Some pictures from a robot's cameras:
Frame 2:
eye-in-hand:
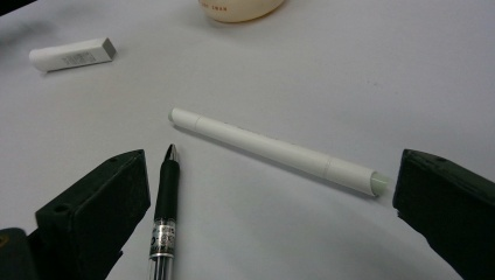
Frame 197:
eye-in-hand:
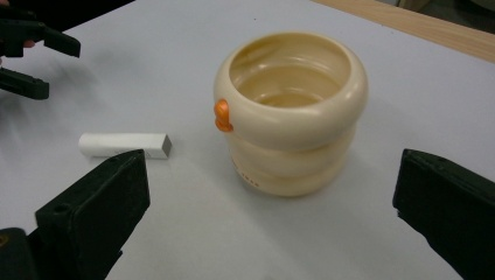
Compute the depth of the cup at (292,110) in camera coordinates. 0.142m.
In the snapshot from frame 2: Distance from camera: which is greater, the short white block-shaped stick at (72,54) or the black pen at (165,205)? The short white block-shaped stick.
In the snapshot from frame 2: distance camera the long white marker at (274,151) 0.148m.
